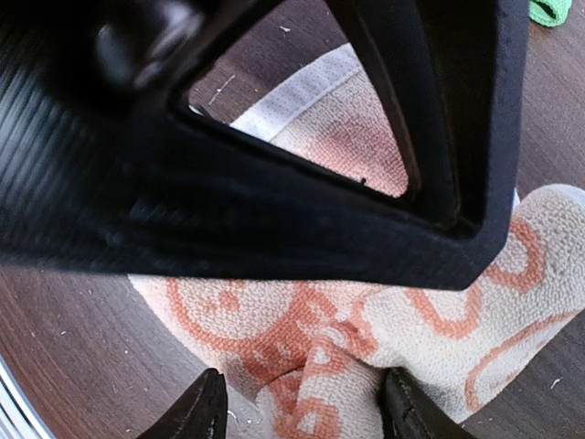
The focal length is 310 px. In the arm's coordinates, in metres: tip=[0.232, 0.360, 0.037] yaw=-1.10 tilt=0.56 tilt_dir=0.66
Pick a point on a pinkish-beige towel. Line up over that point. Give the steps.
Pinkish-beige towel: pixel (303, 347)
Going straight down, the gripper lands at: (302, 383)
Gap right in the picture ≈ 0.001 m
Gap up in the picture ≈ 0.013 m
Picture right, in the arm's axes = (cos(yaw), sin(yaw)) = (cos(-1.10), sin(-1.10)) = (0.454, -0.891)
Picture up, in the arm's axes = (-sin(yaw), cos(yaw)) = (0.891, 0.454)
Move = gap right × picture right + gap up × picture up = 0.001 × (0.454, -0.891) + 0.013 × (0.891, 0.454) = (0.012, 0.005) m
Goal = tip + move = (0.232, 0.360) + (0.012, 0.005) = (0.244, 0.365) m
Length of the move = √(0.012² + 0.005²) = 0.013 m
Lined up before moving (within 0.02 m)? 0.013 < 0.02, so yes
